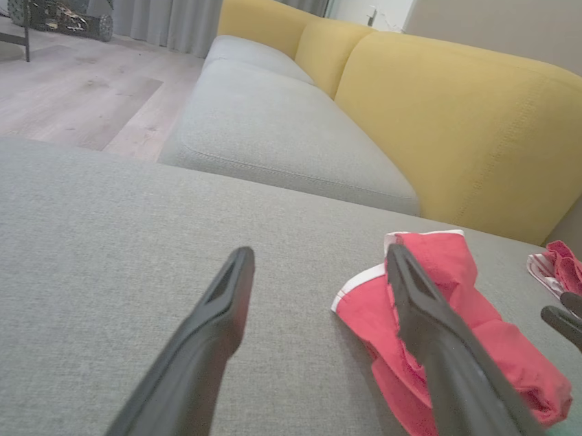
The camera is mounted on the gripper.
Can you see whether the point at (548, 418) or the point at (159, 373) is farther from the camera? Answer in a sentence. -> From the camera's viewpoint, the farther of the point at (548, 418) and the point at (159, 373) is the point at (548, 418).
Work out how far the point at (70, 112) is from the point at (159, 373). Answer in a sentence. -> Going straight from the point at (70, 112) to the point at (159, 373) covers 168.5 centimeters.
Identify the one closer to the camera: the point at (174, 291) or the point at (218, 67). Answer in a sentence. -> For the point at (174, 291) versus the point at (218, 67), closer to the camera is the point at (174, 291).
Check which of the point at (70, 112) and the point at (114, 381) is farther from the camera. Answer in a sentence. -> Between the point at (70, 112) and the point at (114, 381), the one lying at greater depth is the point at (70, 112).
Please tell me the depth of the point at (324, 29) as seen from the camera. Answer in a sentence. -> The camera sees the point at (324, 29) at a depth of 198.7 centimeters.
